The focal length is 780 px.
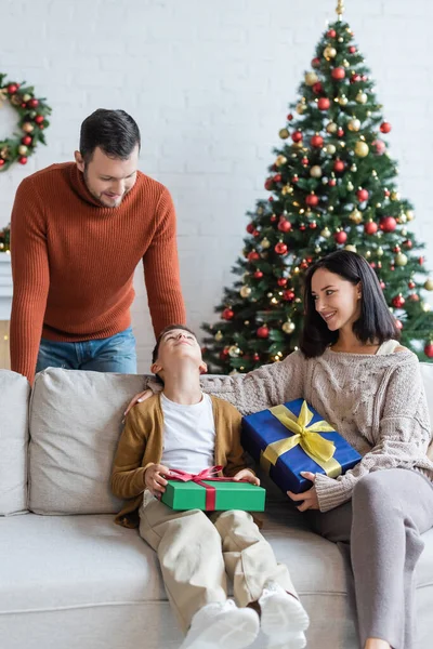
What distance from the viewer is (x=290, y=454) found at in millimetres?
2201

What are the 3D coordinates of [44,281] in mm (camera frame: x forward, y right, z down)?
(2426, -530, -132)

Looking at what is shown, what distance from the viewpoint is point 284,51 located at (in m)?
4.39

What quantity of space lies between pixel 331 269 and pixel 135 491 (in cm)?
91

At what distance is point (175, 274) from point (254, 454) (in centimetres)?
68

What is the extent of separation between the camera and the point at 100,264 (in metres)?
2.51

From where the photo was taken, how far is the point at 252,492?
204cm

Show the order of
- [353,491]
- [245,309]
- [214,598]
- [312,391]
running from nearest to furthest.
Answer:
[214,598], [353,491], [312,391], [245,309]

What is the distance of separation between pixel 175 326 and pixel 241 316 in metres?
1.39

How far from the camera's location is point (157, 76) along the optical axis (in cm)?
428

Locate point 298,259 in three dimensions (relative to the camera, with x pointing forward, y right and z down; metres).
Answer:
(3.66, 0.38, -0.31)

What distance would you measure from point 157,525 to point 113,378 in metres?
0.57

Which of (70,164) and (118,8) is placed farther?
(118,8)

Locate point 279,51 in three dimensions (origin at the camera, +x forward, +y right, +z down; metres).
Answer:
(4.39, 0.35, -1.53)

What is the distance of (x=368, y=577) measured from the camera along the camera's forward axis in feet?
5.98

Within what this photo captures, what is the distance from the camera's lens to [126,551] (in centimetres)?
198

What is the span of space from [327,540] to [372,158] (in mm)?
2060

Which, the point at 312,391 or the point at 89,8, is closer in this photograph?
the point at 312,391

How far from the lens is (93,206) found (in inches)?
95.7

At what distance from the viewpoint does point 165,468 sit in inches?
81.7

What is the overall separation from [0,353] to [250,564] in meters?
2.65

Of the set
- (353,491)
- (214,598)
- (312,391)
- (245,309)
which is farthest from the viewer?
(245,309)

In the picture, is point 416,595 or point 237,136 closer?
point 416,595
